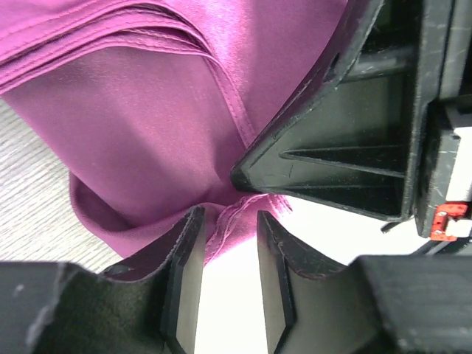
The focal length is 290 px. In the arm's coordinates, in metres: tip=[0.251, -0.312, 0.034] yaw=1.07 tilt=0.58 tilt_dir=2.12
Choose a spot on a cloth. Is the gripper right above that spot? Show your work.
Cloth: pixel (150, 95)
Spot straight below the gripper: (230, 214)
Error right in the image ≈ -0.034 m
Error up in the image ≈ 0.059 m
Image right, in the arm's axes = (cos(yaw), sin(yaw)) = (cos(1.07), sin(1.07)) = (0.480, 0.877)
Image up, in the arm's axes = (-sin(yaw), cos(yaw)) = (-0.877, 0.480)
Move = error right × image right + error up × image up = -0.034 × (0.480, 0.877) + 0.059 × (-0.877, 0.480) = (-0.068, -0.001) m
New position = tip + move = (0.251, -0.312) + (-0.068, -0.001) = (0.183, -0.313) m
Length of the move = √((-0.068)² + (-0.001)²) = 0.068 m
Lined up (within 0.02 m)? 0.068 ≥ 0.02, so no
